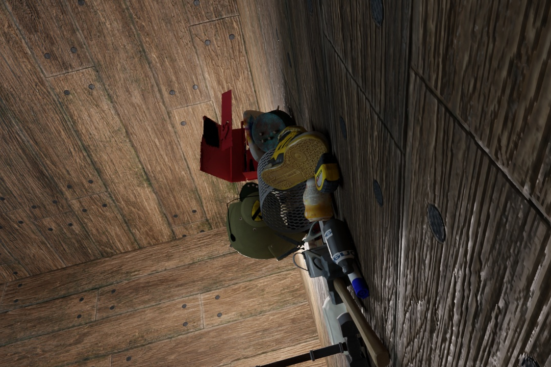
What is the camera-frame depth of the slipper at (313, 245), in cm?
143.5
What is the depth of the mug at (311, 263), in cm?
116.6
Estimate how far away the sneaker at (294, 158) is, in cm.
98.1
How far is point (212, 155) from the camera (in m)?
1.488
